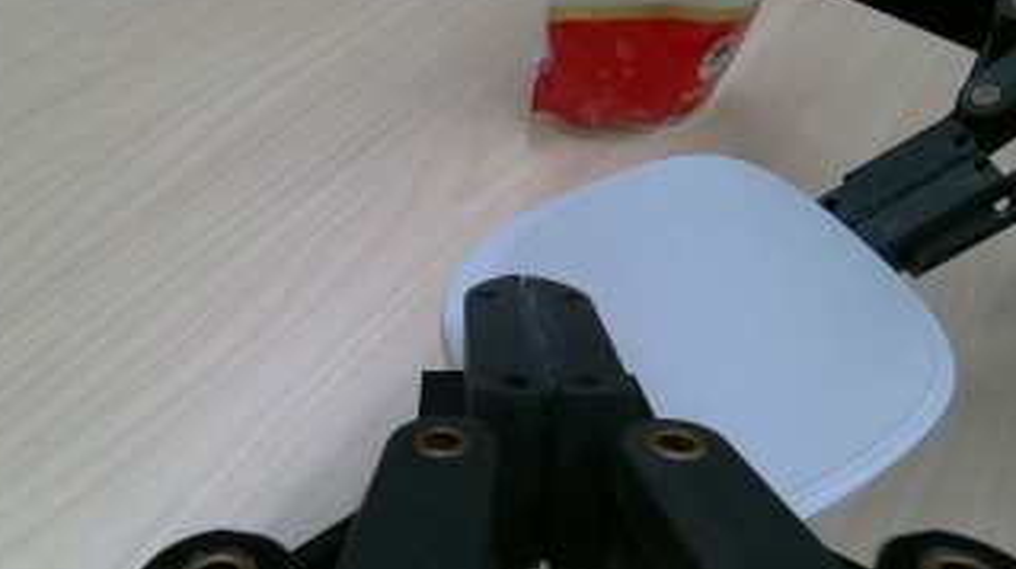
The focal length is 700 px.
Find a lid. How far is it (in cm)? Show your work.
Location: (784, 346)
Opposite edges: (513, 224), (940, 412)
Apparent span = sqrt((940 - 513)^2 + (412 - 224)^2) = 467 px
Real span ≈ 7.5 cm
Depth = focal length * real span / apparent span = 700 * 7.5 / 467 = 11.2 cm
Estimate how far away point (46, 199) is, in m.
0.275
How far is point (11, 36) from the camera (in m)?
0.330
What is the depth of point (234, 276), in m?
0.263
